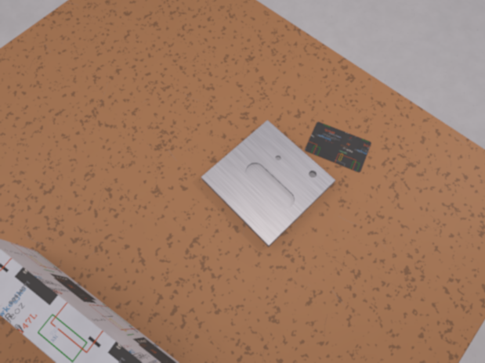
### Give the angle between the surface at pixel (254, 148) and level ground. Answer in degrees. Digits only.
0

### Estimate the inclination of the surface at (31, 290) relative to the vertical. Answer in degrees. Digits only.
90

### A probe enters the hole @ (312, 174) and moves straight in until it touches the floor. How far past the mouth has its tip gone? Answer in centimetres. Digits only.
0.8

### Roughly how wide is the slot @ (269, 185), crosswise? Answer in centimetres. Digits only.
2.7

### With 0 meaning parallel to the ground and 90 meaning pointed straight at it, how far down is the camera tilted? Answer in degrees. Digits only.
69

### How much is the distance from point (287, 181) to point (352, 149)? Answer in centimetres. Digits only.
11.4

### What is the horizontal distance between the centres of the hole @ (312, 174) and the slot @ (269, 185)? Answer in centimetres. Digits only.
6.2

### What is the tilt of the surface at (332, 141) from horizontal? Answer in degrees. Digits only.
0

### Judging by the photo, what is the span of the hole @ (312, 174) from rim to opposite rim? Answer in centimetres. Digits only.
1.1

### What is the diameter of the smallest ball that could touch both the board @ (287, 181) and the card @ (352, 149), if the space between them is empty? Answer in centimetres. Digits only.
0.8

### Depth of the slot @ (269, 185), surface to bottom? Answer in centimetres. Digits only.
0.4

